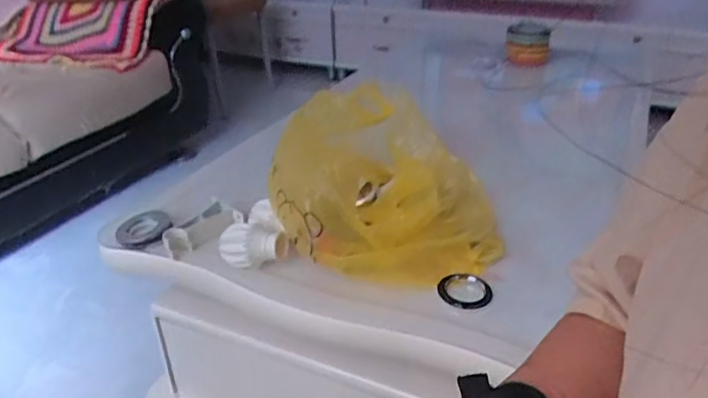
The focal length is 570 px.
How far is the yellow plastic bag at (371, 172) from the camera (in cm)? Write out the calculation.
Endpoints: (268, 198), (489, 200)
True size ≈ 31.1 cm
Size in pixels = sqrt((489 - 268)^2 + (200 - 198)^2) = 221 px
Distance = focal length * true size / size in pixels = 570 * 31.1 / 221 = 80.2 cm
